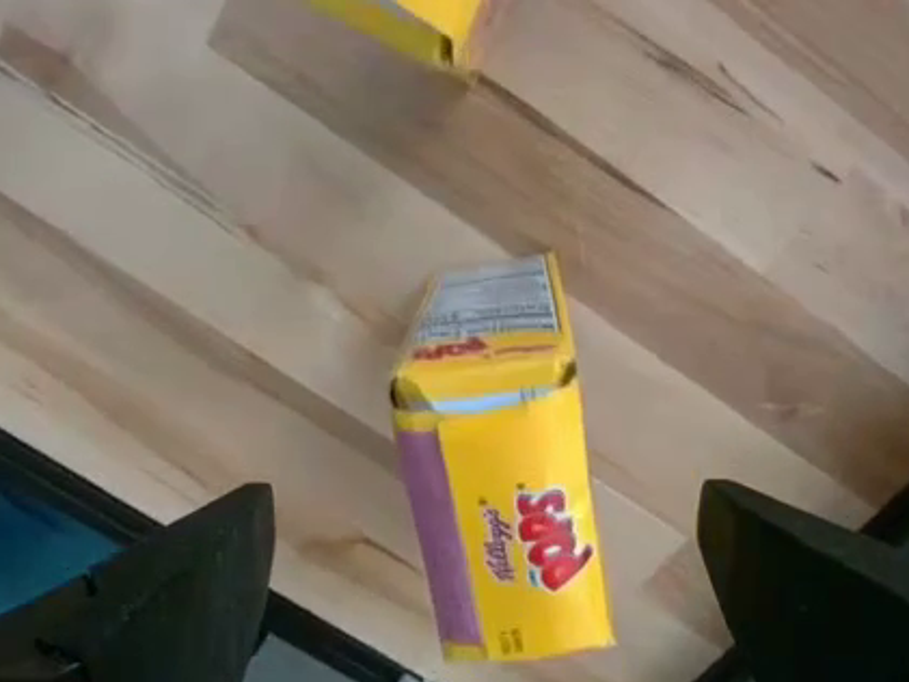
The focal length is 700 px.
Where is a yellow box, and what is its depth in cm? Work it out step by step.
Location: (484, 387)
Edges: (401, 475), (585, 450)
Size in the image = √((585 - 401)² + (475 - 450)²) = 186 px
True size ≈ 3.9 cm
Distance = focal length · true size / size in the image = 700 · 3.9 / 186 = 14.7 cm
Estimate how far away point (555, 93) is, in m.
0.23
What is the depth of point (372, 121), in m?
0.24
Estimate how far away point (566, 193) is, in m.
0.24
